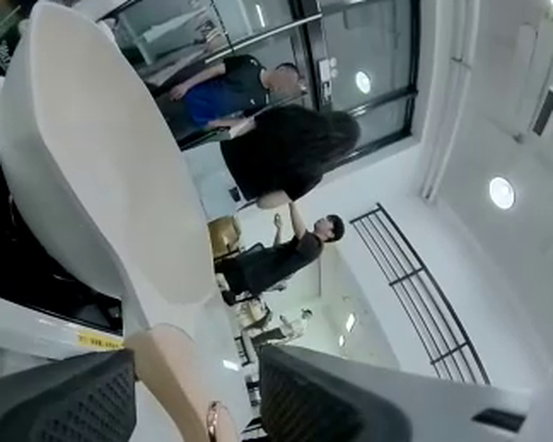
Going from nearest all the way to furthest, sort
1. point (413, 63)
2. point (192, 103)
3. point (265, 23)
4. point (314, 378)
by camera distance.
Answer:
point (314, 378)
point (192, 103)
point (265, 23)
point (413, 63)

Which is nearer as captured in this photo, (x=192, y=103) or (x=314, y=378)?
(x=314, y=378)

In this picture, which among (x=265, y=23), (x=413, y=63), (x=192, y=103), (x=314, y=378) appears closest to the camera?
(x=314, y=378)

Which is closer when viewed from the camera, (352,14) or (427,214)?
(352,14)

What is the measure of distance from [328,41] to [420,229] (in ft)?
10.358

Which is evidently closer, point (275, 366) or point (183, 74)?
point (275, 366)

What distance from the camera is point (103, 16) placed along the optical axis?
57.89 inches

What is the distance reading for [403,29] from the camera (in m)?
2.942

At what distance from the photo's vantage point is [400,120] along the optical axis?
3.970 meters

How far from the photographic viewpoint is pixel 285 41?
253.4cm

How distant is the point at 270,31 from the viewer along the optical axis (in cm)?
236.9

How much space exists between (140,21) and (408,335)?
4.828 meters

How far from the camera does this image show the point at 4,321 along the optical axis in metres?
0.102

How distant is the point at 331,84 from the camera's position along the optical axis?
3169mm

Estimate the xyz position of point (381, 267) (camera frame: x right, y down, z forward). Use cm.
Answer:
(164.8, 70.2, 405.8)

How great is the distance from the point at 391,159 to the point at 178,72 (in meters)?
3.302

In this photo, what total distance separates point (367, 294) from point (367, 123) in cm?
249.6

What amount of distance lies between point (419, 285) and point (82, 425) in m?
4.449

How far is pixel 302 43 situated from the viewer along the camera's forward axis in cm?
260.8

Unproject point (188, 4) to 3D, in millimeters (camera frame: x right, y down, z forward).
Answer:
(-659, -1957, 1814)

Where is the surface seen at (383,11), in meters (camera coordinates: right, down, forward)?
(1.431, -2.479, 2.668)

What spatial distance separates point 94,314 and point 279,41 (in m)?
3.075

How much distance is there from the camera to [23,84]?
0.248 ft
